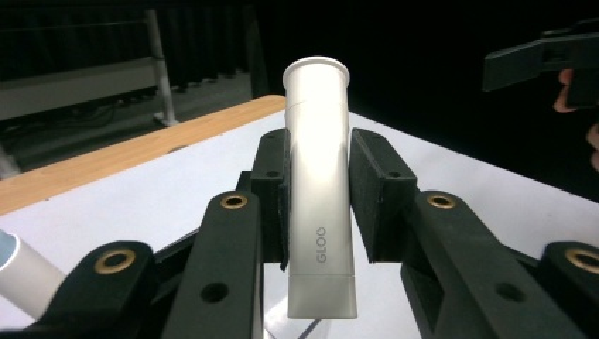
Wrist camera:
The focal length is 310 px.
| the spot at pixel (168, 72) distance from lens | 2164 millimeters. |
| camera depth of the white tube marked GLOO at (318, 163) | 98 millimeters. |
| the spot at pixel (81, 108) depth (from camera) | 1861 millimeters. |
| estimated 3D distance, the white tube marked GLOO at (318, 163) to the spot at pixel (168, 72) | 2368 millimeters. |
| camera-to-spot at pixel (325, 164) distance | 99 millimeters. |
